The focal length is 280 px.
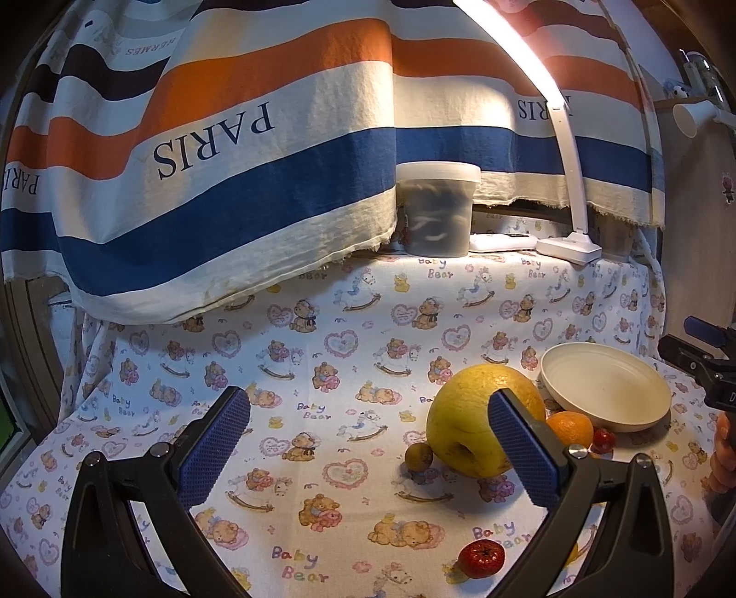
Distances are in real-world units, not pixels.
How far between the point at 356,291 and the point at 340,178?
0.112 m

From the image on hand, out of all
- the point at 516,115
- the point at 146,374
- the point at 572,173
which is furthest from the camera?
the point at 516,115

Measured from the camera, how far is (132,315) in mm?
201

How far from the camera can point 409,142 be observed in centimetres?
32.2

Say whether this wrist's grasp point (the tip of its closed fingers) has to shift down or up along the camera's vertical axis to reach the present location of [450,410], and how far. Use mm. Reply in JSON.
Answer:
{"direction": "down", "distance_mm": 33}

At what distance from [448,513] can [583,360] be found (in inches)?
11.68

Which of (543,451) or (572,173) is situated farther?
(572,173)

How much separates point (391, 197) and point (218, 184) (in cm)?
17.0

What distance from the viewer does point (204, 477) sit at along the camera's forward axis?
6.6 centimetres

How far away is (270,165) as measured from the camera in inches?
8.59

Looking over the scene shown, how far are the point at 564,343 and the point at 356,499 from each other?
1.114 ft

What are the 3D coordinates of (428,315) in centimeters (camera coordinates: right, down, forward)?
(6.7, 0.8, 30.3)

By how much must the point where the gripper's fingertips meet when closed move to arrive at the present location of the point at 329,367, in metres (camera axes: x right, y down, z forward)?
(-0.041, 0.031, 0.177)

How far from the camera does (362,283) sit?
284mm

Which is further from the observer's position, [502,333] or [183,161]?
[502,333]

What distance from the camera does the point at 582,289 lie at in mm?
314

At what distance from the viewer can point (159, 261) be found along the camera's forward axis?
0.210 meters

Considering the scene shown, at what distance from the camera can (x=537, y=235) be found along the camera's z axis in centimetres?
40.4

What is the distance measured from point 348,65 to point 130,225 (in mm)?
256

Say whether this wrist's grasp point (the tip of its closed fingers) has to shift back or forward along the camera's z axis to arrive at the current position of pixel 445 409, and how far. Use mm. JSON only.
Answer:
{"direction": "forward", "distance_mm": 47}

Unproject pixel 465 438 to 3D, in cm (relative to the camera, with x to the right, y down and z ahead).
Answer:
(6.3, 8.4, 16.0)

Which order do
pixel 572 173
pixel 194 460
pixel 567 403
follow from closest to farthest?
pixel 194 460 < pixel 567 403 < pixel 572 173

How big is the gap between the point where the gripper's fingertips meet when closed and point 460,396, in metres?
0.080

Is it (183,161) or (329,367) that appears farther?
(329,367)

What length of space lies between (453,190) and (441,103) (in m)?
0.148

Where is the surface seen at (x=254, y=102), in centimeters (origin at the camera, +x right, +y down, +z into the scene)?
(-10.7, -19.5, 20.0)

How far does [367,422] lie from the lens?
0.260m
